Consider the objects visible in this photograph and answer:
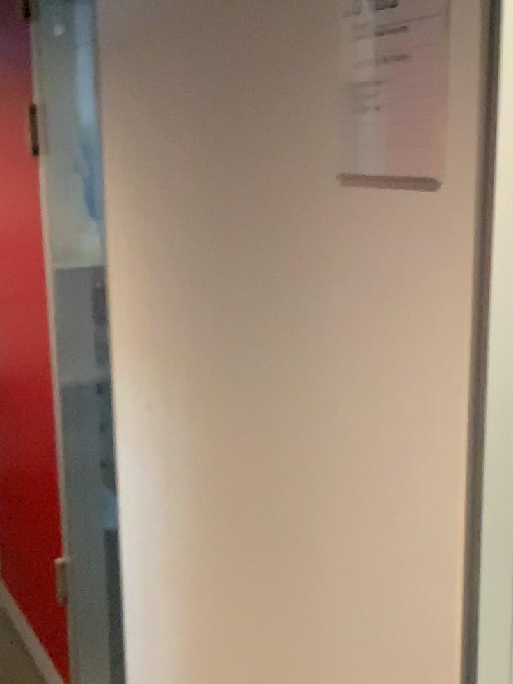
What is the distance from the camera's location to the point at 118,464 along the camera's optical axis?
2.22 m

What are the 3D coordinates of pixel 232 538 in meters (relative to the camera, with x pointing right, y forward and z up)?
(-0.04, 1.70, -0.30)

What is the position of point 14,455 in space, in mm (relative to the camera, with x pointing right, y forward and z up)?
(-678, 3124, -315)

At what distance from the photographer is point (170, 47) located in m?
1.76

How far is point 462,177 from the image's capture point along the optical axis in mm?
1109

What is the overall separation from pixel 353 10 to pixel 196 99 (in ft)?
1.61

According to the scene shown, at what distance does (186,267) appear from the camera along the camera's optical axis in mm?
1789

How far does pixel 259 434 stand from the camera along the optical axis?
158 centimetres

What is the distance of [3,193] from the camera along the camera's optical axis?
2908 mm

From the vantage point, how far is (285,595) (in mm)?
1541

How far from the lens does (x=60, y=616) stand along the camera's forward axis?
9.72ft

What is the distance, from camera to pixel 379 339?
1.25 metres

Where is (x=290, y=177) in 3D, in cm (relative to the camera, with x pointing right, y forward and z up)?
(4, 141, 20)
